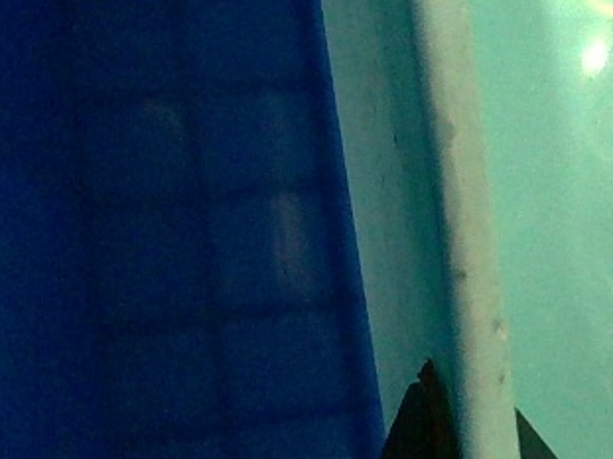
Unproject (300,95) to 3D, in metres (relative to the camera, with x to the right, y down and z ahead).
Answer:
(-0.001, -0.036, 0.218)

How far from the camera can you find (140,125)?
0.717ft

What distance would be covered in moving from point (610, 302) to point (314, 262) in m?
0.082

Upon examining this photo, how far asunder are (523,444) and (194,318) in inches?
5.76

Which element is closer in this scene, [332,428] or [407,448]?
[407,448]

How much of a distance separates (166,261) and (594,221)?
4.39 inches

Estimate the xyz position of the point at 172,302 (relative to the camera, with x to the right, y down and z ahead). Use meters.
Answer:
(-0.035, 0.019, 0.215)

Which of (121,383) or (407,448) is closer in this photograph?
(407,448)

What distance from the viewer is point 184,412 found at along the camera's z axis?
21.4 cm

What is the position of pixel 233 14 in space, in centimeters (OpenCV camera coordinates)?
(-2.0, -5.9, 22.1)

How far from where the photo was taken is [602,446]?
0.160 m

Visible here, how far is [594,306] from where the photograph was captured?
161 mm

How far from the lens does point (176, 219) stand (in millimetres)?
217

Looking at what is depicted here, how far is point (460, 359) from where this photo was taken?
0.231 ft

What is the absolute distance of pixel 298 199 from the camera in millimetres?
216

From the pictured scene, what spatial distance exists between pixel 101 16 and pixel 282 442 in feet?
0.408

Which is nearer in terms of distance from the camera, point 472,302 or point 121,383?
point 472,302

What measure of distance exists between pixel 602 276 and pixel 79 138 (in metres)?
0.138

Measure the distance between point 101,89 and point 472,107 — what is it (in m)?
0.174

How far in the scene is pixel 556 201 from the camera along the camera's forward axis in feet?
0.538

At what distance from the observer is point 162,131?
0.718ft
